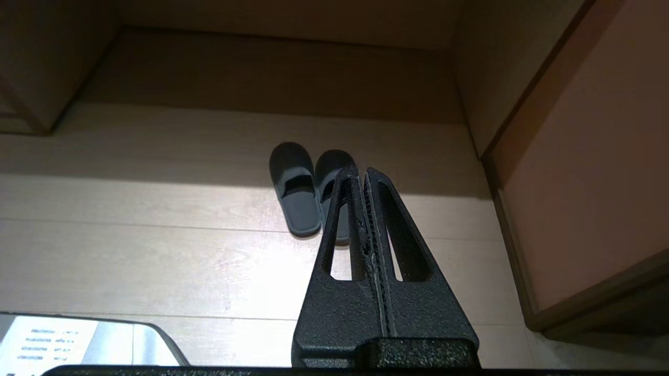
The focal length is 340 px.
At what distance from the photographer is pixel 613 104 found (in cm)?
55.2

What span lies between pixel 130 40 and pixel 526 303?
1391 millimetres

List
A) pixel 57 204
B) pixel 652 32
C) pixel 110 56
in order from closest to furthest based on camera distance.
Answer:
pixel 652 32 < pixel 57 204 < pixel 110 56

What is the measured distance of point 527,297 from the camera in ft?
2.37

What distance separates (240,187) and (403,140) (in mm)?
473

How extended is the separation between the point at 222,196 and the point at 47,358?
1.556ft

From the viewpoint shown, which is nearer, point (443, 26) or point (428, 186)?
point (428, 186)

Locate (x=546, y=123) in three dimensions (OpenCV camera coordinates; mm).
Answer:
(440, -137, 708)

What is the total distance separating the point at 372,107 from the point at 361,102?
3.9cm

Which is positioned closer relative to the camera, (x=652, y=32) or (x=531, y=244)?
(x=652, y=32)

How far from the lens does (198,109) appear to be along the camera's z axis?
3.217ft

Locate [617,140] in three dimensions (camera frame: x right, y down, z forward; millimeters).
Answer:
(453, -77, 542)

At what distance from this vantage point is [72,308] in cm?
65.1

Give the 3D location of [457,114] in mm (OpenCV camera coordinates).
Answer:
(376, -232, 1060)

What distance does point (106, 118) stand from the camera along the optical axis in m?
0.94

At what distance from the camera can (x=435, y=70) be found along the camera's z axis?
1.18 metres

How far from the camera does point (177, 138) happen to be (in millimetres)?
918

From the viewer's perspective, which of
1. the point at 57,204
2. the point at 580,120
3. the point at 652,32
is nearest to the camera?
the point at 652,32

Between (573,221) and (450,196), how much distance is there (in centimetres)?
30.1

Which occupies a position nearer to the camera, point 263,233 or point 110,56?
point 263,233

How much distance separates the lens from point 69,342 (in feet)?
1.34

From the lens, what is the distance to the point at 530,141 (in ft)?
2.48

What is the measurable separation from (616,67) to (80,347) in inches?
34.52
